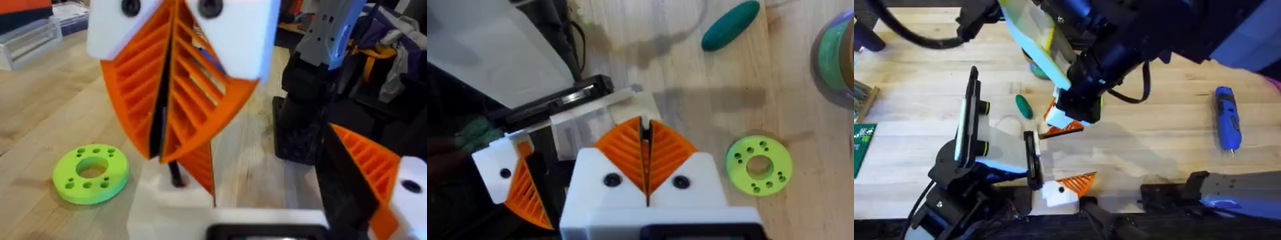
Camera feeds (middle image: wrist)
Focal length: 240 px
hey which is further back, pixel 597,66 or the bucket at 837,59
Pixel 597,66
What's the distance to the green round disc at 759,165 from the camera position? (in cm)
36.6 cm
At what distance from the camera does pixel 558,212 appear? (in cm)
24.9 cm
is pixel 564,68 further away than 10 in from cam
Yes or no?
No
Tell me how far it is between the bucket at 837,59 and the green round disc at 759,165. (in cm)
17.1 cm
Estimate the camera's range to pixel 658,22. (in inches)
14.4 in
